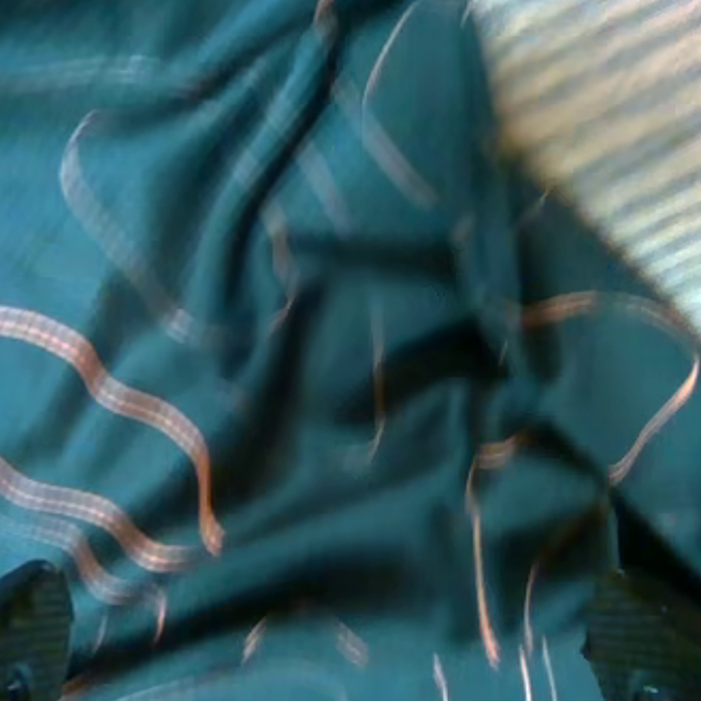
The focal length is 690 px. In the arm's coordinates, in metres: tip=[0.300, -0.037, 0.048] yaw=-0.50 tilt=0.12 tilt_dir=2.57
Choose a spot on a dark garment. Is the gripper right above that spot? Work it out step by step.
Dark garment: pixel (137, 307)
Going straight down, the gripper lands at: (361, 401)
Error right in the picture ≈ -0.048 m
Error up in the picture ≈ 0.018 m
Picture right, in the arm's axes = (cos(yaw), sin(yaw)) = (cos(-0.50), sin(-0.50)) = (0.878, -0.479)
Picture up, in the arm's axes = (-sin(yaw), cos(yaw)) = (0.479, 0.878)
Move = error right · picture right + error up · picture up = -0.048 · (0.878, -0.479) + 0.018 · (0.479, 0.878) = (-0.034, 0.039) m
New position = tip + move = (0.300, -0.037) + (-0.034, 0.039) = (0.266, 0.002) m
Length of the move = √((-0.034)² + 0.039²) = 0.052 m
Lined up (within 0.02 m)? 0.052 ≥ 0.02, so no
